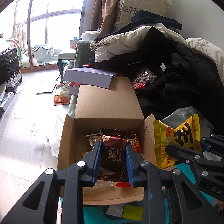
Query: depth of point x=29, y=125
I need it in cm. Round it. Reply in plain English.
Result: The range from the camera to point x=29, y=125 is 76 cm.
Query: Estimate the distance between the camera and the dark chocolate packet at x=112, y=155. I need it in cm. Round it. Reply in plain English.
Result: The z-distance from the camera to the dark chocolate packet at x=112, y=155 is 11 cm.
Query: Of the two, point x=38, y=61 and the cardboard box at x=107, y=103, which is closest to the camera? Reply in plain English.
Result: Of point x=38, y=61 and the cardboard box at x=107, y=103, the shallower in depth is the cardboard box at x=107, y=103.
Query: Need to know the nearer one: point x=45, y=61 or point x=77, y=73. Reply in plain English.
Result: In the comparison between point x=45, y=61 and point x=77, y=73, the closer to the camera is point x=77, y=73.
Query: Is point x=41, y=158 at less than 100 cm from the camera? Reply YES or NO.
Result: YES.
